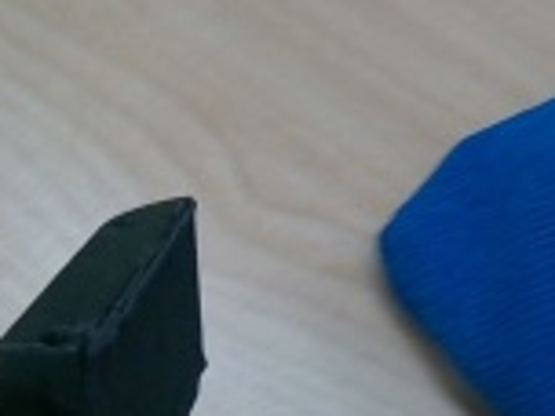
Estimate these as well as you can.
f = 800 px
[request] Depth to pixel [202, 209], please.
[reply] 208 mm
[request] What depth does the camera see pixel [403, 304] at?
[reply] 184 mm
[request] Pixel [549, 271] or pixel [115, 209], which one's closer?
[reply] Pixel [549, 271]
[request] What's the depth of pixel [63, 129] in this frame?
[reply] 225 mm
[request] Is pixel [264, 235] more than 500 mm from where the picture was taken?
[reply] No
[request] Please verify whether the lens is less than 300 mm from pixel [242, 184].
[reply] Yes
